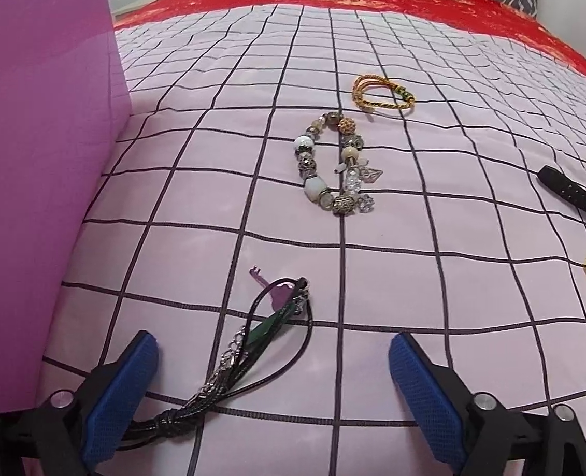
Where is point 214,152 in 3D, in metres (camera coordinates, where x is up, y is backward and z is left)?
(0.051, -0.181, 0.047)

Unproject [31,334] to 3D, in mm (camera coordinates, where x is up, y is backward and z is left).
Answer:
(-39, -92, 106)

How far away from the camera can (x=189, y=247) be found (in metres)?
0.138

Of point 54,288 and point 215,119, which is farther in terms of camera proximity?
point 215,119

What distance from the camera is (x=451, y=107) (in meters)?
0.227

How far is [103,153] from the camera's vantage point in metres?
0.171

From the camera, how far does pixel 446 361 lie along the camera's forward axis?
0.108 meters

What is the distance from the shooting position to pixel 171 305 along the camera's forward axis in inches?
4.71

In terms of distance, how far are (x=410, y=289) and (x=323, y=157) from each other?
93 millimetres

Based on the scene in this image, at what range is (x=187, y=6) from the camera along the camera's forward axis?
61.4cm

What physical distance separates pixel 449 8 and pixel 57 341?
3.636ft

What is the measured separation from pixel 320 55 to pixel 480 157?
0.196 metres

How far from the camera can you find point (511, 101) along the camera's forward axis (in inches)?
10.16

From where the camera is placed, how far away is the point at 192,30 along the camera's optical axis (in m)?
0.393

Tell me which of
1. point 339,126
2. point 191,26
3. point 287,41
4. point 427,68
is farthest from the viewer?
point 191,26

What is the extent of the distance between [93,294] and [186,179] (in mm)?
79

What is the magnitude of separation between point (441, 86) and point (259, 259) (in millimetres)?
252

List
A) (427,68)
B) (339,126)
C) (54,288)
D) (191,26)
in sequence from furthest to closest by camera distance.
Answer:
(191,26) → (427,68) → (339,126) → (54,288)

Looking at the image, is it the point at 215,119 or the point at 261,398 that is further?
the point at 215,119

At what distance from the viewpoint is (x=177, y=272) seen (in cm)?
12.9

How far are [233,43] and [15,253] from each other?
13.35 inches

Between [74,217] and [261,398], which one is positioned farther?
[74,217]

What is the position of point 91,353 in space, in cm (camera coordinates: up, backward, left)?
(-4.6, -10.3, 8.1)
